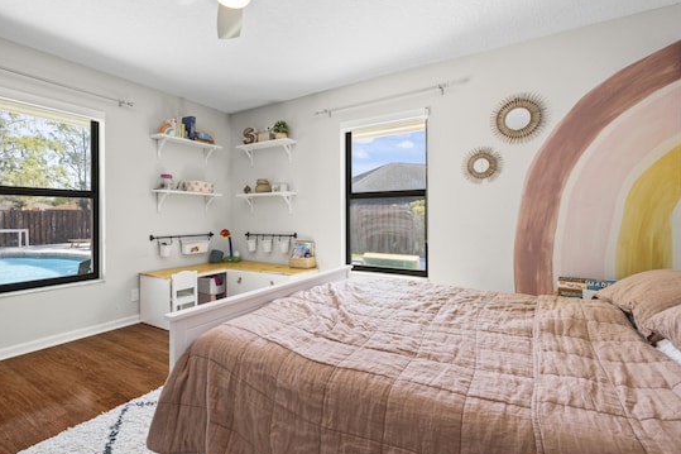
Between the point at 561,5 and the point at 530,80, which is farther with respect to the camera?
the point at 530,80

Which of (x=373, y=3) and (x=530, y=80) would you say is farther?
(x=530, y=80)

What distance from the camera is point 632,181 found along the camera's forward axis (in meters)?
2.38

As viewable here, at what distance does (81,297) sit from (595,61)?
180 inches

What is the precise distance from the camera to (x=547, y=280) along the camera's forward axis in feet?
8.73

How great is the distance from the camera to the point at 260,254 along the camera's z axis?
13.5ft

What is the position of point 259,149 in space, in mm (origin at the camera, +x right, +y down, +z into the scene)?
(-1025, -965, 4054)

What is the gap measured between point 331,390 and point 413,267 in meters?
2.38

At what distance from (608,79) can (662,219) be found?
1009mm

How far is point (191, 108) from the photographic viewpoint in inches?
148

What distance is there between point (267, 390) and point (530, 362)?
90cm

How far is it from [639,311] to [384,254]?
213 cm

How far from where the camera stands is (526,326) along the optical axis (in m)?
1.53

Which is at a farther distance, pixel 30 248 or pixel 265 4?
pixel 30 248

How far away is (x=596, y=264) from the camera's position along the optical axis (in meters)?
2.51

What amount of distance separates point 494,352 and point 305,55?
2.53m

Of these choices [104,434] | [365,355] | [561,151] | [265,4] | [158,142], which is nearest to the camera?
[365,355]

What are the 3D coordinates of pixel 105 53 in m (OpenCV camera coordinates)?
(-1.96, -1.44, 2.59)

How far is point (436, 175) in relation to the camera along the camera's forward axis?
3.04 metres

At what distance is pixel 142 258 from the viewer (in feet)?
11.0

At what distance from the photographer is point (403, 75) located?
3.12 metres

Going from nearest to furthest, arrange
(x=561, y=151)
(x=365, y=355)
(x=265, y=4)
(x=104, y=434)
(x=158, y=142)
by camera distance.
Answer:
(x=365, y=355), (x=104, y=434), (x=265, y=4), (x=561, y=151), (x=158, y=142)

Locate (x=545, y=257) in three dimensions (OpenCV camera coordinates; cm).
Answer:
(154, 22, 266)
